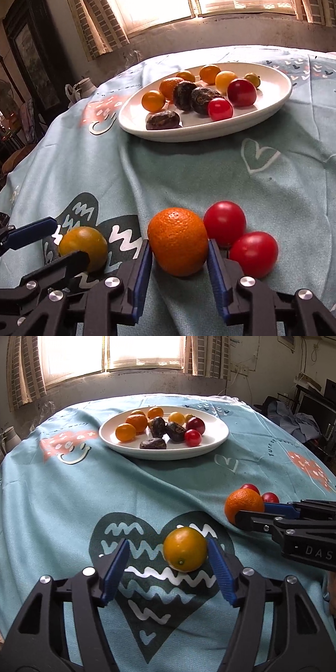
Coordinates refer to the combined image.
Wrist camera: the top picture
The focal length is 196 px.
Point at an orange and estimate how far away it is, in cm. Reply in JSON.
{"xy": [178, 241], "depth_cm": 10.5}
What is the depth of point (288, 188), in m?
0.14
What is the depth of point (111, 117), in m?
0.32
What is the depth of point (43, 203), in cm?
23.1
